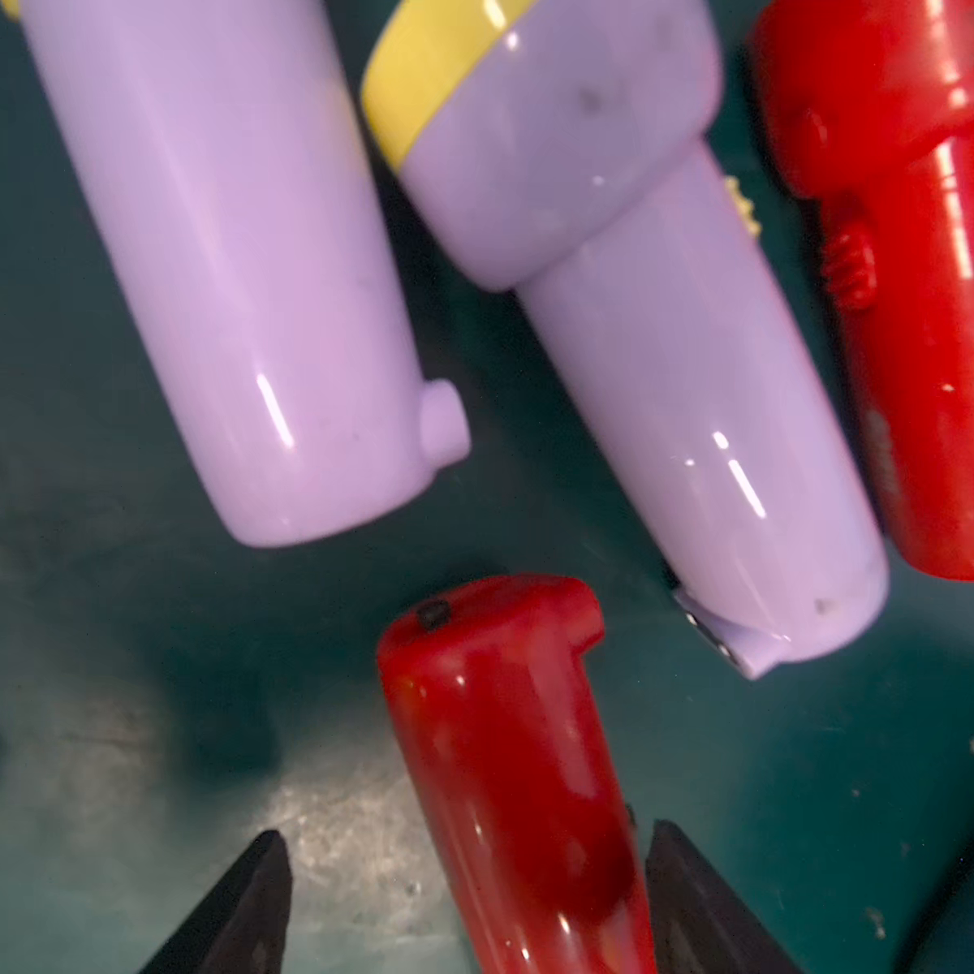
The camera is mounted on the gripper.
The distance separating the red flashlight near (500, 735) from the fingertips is 0.9 in.
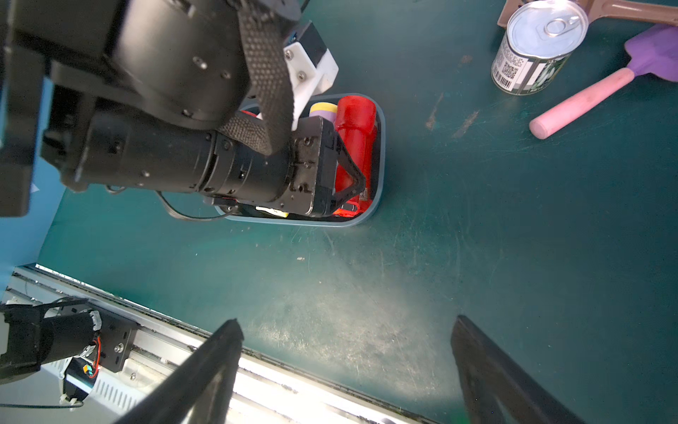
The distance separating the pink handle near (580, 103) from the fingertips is 14.4 in.
